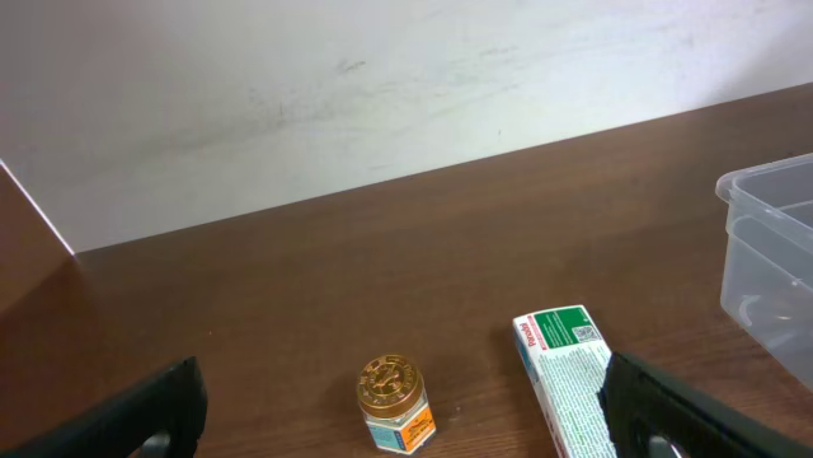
- How far is the gold lid seen at (390, 381) laterally from where the fingertips are?
- 0.4 inches left
- How far is the box seen at (565, 354) laterally from where the fingertips are?
- 3.9 inches right
- How far is the container seen at (766, 191) laterally from where the fingertips are?
- 8.9 inches right
